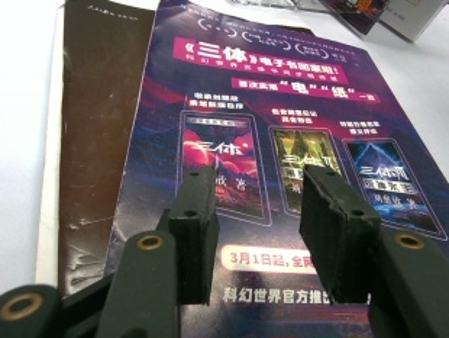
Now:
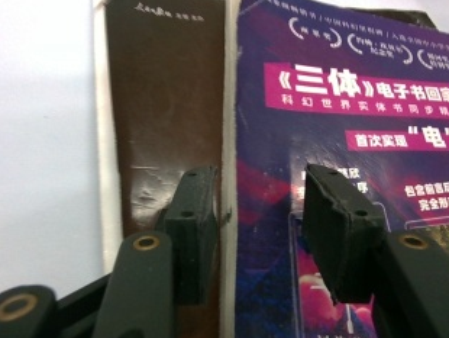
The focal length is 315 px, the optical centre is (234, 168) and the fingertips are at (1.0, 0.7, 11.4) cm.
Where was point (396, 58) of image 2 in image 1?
[277, 46]
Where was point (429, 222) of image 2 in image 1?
[287, 128]
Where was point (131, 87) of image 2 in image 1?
[79, 47]
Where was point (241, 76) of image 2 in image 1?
[155, 39]
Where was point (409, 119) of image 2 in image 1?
[281, 77]
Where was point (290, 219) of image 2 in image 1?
[182, 113]
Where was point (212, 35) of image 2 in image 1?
[143, 28]
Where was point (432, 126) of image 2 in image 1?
[299, 82]
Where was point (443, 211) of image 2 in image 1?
[300, 124]
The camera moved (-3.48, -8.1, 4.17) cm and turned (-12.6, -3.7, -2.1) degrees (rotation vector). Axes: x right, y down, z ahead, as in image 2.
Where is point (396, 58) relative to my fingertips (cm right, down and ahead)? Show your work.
Match in image 1: (277, 46)
Lens distortion: small
Without the rotation = (277, 46) rotated by (12.6, 3.7, 2.1) degrees = (311, -42)
Shift in y = -42 − 58 = -100 px
Pixels from centre = -42 − 168 = -210 px
Depth = (focal length × move down − pixels from centre × move ahead) / shift = (315 × (-8.1) − (-210) × 4.17) / (-100) = (-2551.5 − (-875.7)) / (-100) = -1675.8 / (-100) = 16.8 cm
Right of the camera = (x − centre x) × depth / focal length = (396 − 234) × 16.8 / 315 = 8.6 cm
Down from the camera = (y − centre y) × depth / focal length = (58 − 168) × 16.8 / 315 = -5.9 cm
Offset = (right, down, depth) − fingertips = (8.6, -5.9, 16.8) − (1.0, 0.7, 11.4) = (7.6, -6.6, 5.4) cm
Between the fingers? no
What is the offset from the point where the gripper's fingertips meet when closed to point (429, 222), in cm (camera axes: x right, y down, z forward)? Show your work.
Match in image 1: (287, 128)
Lens distortion: small
Without the rotation = (287, 128) rotated by (12.6, 3.7, 2.1) degrees = (315, 56)
Shift in y = 56 − 222 = -166 px
Pixels from centre = 56 − 168 = -112 px
Depth = (focal length × move down − pixels from centre × move ahead) / shift = (315 × (-8.1) − (-112) × 4.17) / (-166) = (-2551.5 − (-467.04)) / (-166) = -2084.46 / (-166) = 12.6 cm
Right of the camera = (x − centre x) × depth / focal length = (429 − 234) × 12.6 / 315 = 7.8 cm
Down from the camera = (y − centre y) × depth / focal length = (222 − 168) × 12.6 / 315 = 2.2 cm
Offset = (right, down, depth) − fingertips = (7.8, 2.2, 12.6) − (1.0, 0.7, 11.4) = (6.8, 1.5, 1.2) cm
Between the fingers? no
